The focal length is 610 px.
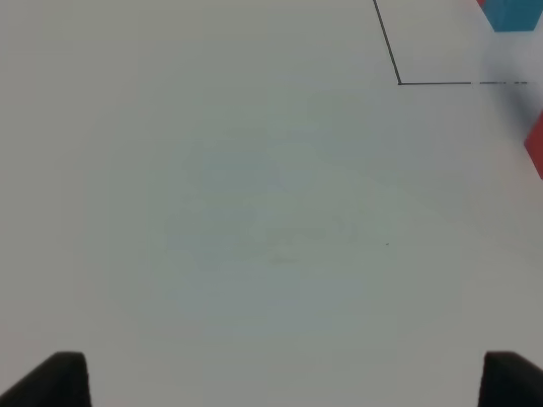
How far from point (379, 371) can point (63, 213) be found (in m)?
0.25

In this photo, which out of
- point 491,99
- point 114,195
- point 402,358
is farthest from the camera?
point 491,99

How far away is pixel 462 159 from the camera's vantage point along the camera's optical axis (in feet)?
1.67

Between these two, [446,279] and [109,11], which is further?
[109,11]

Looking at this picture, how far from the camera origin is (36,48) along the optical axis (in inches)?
23.17

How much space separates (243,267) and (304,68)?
0.792 ft

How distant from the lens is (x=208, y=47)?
603 mm

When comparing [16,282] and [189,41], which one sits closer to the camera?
[16,282]

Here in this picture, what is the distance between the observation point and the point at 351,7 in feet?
2.17

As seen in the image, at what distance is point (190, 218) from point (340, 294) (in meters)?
0.12

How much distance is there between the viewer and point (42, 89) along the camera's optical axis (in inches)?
21.50

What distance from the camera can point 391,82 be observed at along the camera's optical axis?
57.6 cm

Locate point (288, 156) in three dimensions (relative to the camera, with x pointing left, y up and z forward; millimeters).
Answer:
(-14, 38, 502)

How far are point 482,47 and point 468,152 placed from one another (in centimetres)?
16.3

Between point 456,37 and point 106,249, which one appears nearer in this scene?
point 106,249

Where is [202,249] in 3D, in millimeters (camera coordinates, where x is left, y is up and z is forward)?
(49, -32, 432)

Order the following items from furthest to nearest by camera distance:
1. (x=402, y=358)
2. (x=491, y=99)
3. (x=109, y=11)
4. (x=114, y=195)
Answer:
(x=109, y=11)
(x=491, y=99)
(x=114, y=195)
(x=402, y=358)

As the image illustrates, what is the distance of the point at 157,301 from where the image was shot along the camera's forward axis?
1.319 feet

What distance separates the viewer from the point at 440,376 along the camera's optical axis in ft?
1.23

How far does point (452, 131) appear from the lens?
53.2 centimetres

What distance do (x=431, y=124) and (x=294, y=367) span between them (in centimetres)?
26.6

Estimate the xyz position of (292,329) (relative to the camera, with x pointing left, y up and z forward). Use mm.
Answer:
(-13, -81, 392)

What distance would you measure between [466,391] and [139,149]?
0.30 meters
